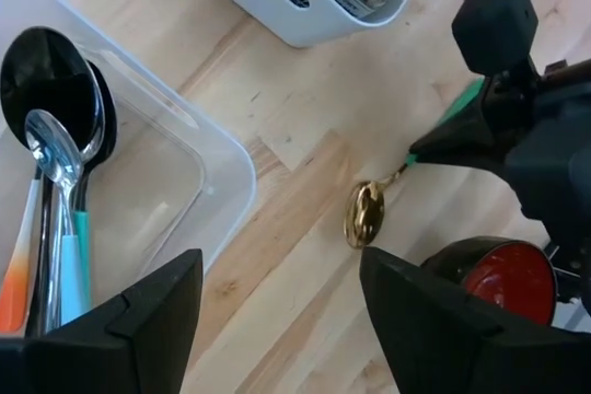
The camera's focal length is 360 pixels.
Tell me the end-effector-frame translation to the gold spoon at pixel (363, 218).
8.2 centimeters right, 5.8 centimeters down, 17.3 centimeters forward
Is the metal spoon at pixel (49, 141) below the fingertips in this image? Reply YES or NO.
NO
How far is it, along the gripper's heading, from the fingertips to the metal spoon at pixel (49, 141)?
8.8 centimeters
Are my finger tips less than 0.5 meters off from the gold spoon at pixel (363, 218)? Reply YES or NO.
YES
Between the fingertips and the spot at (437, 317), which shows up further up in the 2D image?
The fingertips
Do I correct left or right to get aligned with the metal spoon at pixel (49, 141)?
Left
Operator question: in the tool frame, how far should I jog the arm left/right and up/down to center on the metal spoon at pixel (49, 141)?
11.6 centimeters left, 2.1 centimeters up
